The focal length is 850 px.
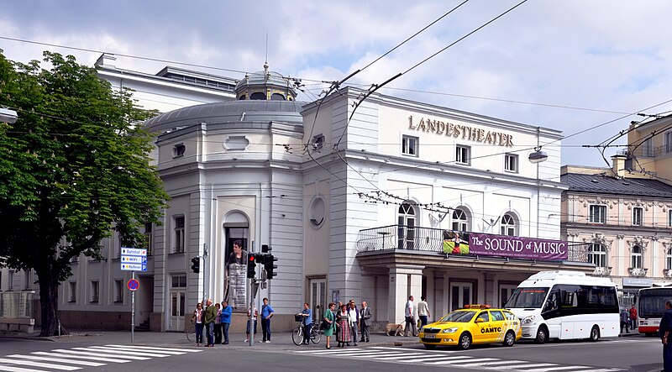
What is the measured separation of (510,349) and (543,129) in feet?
63.8

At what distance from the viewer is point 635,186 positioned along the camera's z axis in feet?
198

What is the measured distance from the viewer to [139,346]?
28.7m

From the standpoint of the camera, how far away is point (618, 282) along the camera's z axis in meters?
56.4

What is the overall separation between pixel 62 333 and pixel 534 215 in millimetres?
24066

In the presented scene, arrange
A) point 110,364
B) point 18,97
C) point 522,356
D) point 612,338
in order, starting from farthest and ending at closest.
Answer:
point 612,338 > point 18,97 > point 522,356 > point 110,364

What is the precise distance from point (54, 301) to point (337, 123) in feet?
48.2

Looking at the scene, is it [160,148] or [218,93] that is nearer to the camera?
[160,148]

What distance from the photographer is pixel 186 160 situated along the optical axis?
139 ft

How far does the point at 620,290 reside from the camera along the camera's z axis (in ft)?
186

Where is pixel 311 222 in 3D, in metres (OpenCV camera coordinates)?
(-1.20, 1.79, 40.91)

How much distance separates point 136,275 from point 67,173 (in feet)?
43.3

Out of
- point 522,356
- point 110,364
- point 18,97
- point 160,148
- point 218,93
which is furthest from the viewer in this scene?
point 218,93

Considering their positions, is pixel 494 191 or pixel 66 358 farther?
pixel 494 191

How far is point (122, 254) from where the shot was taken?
31.7 meters

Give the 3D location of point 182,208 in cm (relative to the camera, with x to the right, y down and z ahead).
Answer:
(-774, 115, 4275)

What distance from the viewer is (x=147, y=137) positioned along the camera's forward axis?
3866 cm

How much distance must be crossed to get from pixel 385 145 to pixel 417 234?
14.3 ft

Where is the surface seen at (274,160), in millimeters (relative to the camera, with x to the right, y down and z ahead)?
(-2967, -1211, 40688)

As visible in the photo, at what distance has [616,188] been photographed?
58812mm

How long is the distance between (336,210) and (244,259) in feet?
17.7

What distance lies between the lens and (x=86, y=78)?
35281mm

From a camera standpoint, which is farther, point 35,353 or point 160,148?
point 160,148
